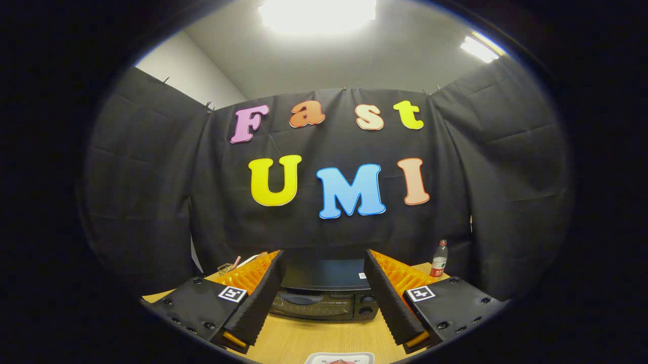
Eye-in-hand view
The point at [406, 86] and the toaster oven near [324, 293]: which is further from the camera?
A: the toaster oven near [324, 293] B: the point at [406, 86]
B: the point at [406, 86]
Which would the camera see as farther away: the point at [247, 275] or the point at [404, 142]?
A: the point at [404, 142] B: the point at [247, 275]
A: the point at [404, 142]
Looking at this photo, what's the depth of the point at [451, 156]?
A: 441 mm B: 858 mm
B: 858 mm
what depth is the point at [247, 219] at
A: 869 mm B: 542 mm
A: 869 mm
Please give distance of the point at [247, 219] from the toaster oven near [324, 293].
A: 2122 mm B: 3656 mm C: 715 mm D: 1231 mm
C: 715 mm
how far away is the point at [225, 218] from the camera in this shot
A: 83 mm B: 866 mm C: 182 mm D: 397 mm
B: 866 mm
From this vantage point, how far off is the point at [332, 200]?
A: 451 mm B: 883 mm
B: 883 mm
